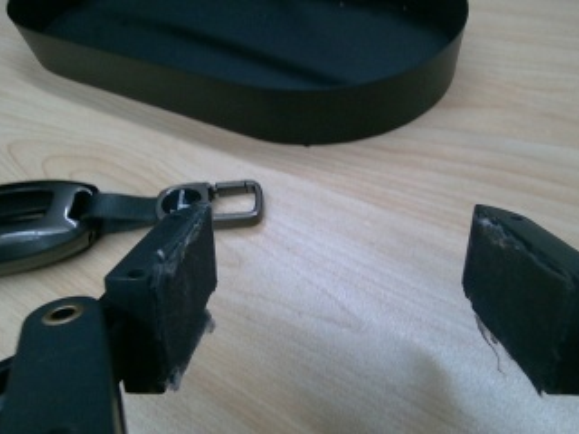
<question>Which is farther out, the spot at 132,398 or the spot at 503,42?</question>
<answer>The spot at 503,42.</answer>
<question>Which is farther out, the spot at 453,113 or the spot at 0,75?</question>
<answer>The spot at 0,75.</answer>
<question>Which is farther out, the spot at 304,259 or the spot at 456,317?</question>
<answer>The spot at 304,259.</answer>
